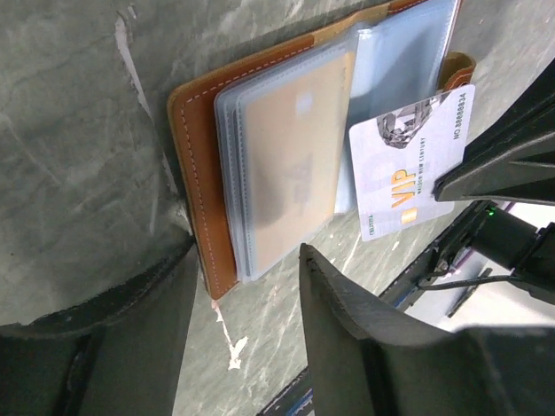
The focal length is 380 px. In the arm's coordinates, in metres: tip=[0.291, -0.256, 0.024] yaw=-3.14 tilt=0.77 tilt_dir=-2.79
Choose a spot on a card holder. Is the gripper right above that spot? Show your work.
Card holder: pixel (191, 98)
Where the gripper would land: (238, 243)
Gap right in the image ≈ -0.014 m
Gap up in the image ≈ 0.063 m
Image right, in the arm's axes = (cos(yaw), sin(yaw)) = (cos(-3.14), sin(-3.14)) = (-1.000, -0.002)
Image up, in the arm's axes = (-sin(yaw), cos(yaw)) = (0.002, -1.000)
Move = gap right × image right + gap up × image up = -0.014 × (-1.000, -0.002) + 0.063 × (0.002, -1.000) = (0.014, -0.063) m
New position = tip + move = (0.291, -0.256) + (0.014, -0.063) = (0.305, -0.319) m
Distance to move = √(0.014² + (-0.063)²) = 0.065 m
Lined up (within 0.02 m)? 0.065 ≥ 0.02, so no
